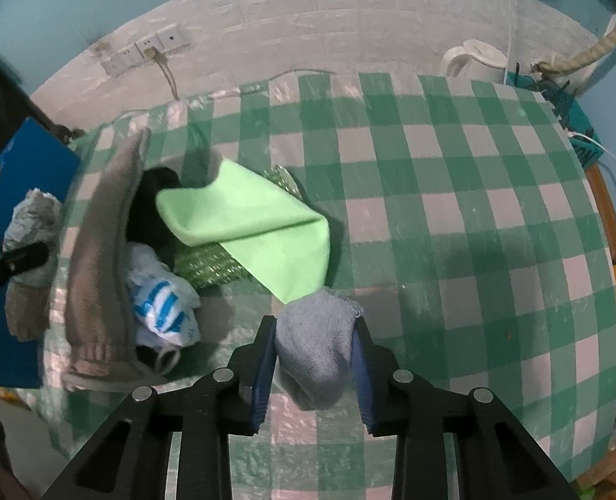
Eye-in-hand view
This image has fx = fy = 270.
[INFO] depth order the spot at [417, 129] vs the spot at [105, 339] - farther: the spot at [417, 129]
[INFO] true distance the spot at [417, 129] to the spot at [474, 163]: 0.059 metres
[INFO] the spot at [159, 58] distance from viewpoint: 0.605 metres
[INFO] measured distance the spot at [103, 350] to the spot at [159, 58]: 0.892 metres
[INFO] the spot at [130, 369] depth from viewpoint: 0.128 metres
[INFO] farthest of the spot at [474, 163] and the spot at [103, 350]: the spot at [474, 163]
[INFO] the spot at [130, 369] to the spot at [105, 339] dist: 0.024 metres
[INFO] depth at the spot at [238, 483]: 0.132 metres
